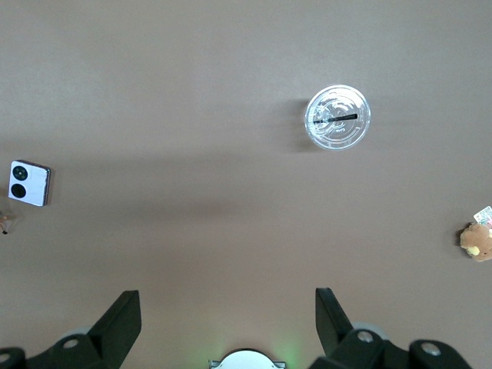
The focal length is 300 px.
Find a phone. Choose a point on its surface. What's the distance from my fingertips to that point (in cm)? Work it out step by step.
Where the fingertips would meet: pixel (228, 294), depth ≈ 16.4 cm
Phone: pixel (29, 183), depth ≈ 62.2 cm
Ahead = object depth − fingertip depth = 62.2 − 16.4 = 45.8 cm
Right of the fingertips ≈ -45.0 cm
Down from the fingertips ≈ -6.5 cm
Distance = √(ahead² + right² + down²) = √(45.8² + (-45.0)² + (-6.5)²) = 64.5 cm
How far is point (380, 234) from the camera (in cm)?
63.5
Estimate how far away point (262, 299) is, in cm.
68.5
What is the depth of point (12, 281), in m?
0.704
